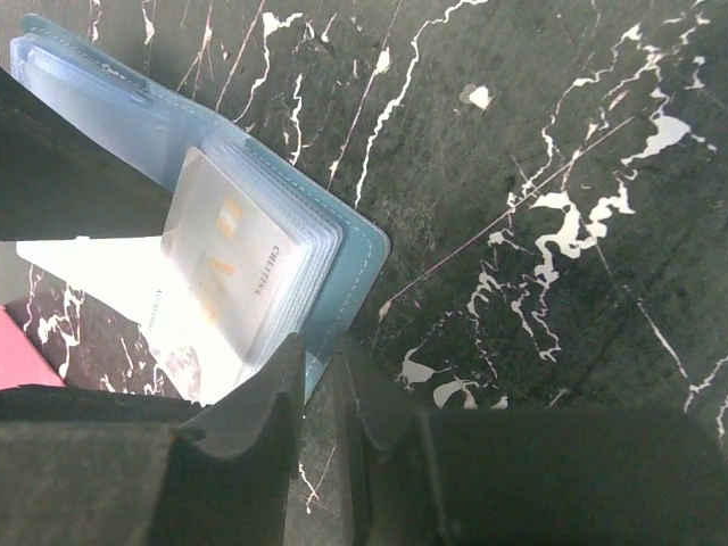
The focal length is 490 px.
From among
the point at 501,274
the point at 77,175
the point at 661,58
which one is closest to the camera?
the point at 661,58

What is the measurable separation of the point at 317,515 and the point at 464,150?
142 millimetres

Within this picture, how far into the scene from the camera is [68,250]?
0.203 meters

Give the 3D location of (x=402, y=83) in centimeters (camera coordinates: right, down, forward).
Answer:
(0.9, -4.6, 12.2)

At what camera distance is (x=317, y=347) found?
0.153 meters

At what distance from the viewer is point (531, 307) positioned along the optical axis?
11.9 cm

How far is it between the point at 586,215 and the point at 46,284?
28.0cm

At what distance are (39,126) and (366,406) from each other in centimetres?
11.8

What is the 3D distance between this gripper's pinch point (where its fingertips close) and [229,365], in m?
0.031

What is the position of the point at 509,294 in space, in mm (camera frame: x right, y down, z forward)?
(34, 5, 121)

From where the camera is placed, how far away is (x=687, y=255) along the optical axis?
0.099 m

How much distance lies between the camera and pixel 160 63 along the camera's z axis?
0.167 metres

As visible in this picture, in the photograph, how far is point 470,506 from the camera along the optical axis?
31mm

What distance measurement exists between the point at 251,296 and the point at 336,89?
6.4 cm

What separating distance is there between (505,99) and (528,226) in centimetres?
2.8

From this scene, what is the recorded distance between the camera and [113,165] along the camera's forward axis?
14.6cm

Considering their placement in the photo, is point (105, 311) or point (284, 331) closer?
point (284, 331)

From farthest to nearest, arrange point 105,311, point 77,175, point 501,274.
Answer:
1. point 105,311
2. point 77,175
3. point 501,274

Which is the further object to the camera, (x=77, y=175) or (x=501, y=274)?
(x=77, y=175)

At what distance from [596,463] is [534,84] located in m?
0.092

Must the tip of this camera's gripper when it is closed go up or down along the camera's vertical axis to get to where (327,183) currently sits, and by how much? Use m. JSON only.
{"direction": "up", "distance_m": 0.045}

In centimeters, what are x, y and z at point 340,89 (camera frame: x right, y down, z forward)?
(-0.6, -4.9, 13.2)

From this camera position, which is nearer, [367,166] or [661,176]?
[661,176]

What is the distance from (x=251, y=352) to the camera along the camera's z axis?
153 mm

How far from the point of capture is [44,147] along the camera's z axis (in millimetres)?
132

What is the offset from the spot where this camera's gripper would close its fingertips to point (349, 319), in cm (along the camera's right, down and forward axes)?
(1.5, -0.5, 0.1)

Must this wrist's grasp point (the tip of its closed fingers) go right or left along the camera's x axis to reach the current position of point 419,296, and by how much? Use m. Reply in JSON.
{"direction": "right", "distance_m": 0.034}
